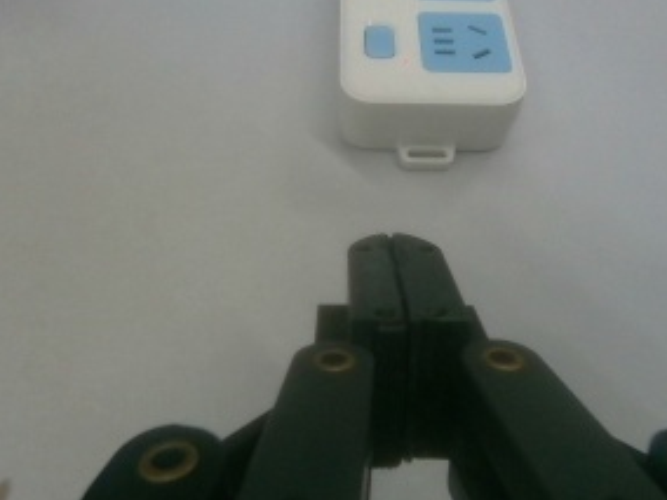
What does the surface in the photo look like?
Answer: It is a plain, pale grey or whitish surface.
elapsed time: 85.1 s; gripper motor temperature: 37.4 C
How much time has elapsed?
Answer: The elapsed time is 85.1 s.
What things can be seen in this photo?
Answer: A white and blue power strip and a dark gripper can be seen over a pale surface.
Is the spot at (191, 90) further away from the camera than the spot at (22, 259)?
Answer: yes
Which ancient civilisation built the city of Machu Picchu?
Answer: Machu Picchu was built by the Inca.
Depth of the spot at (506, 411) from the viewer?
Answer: roughly 2.4 inches
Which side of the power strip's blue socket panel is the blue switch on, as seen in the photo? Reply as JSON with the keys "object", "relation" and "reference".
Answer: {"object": "blue switch", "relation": "left of", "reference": "blue socket panel"}
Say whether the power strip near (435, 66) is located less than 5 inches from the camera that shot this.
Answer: no
